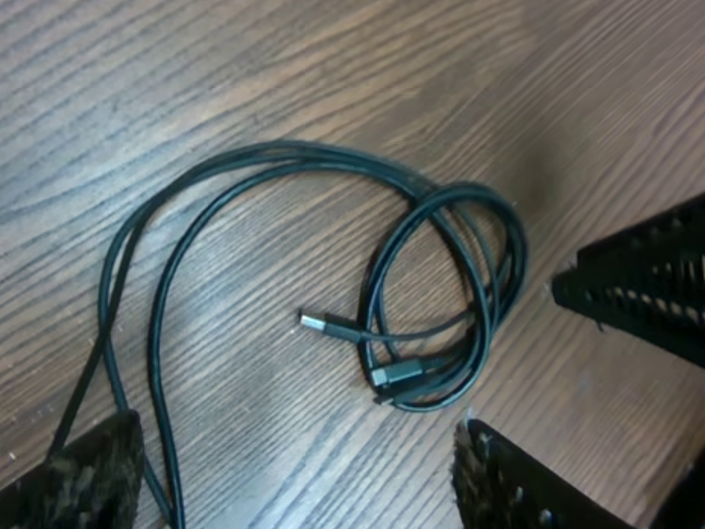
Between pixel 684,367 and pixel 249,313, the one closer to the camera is pixel 249,313.
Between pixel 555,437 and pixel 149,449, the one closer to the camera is pixel 149,449.
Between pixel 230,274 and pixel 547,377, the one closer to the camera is pixel 230,274.
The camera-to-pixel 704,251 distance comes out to 0.187 meters.
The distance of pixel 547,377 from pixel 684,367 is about 0.124 meters.
